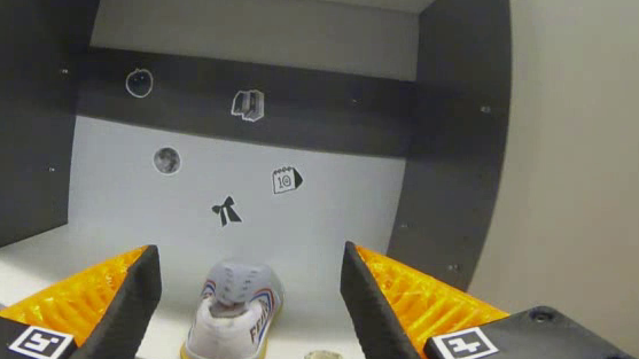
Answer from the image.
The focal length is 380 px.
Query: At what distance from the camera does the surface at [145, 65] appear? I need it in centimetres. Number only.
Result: 47
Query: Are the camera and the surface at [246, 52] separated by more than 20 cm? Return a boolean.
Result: True
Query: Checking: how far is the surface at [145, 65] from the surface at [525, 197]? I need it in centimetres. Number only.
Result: 51
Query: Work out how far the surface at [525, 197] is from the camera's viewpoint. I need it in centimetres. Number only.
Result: 22
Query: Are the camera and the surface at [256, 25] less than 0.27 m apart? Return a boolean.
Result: False
